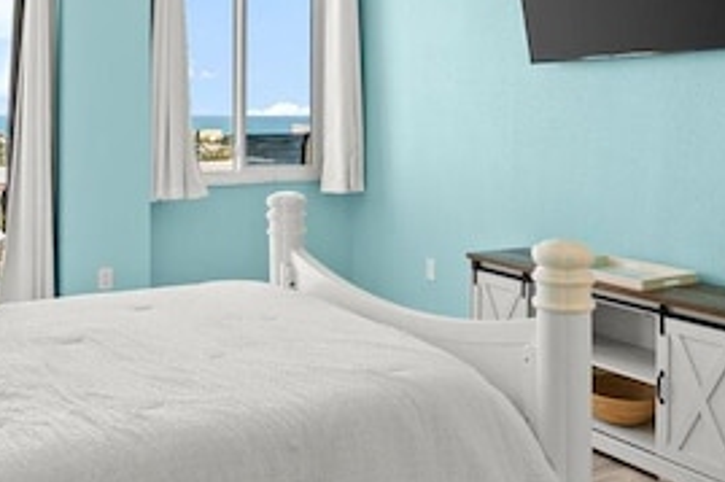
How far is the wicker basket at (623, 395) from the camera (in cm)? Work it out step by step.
Endpoints: (592, 399), (656, 399)
Actual size: about 25.1 cm
Size in pixels = 656 - 592 = 64 px
Focal length: about 910 px
Distance = focal length * actual size / size in pixels = 910 * 25.1 / 64 = 356.9 cm
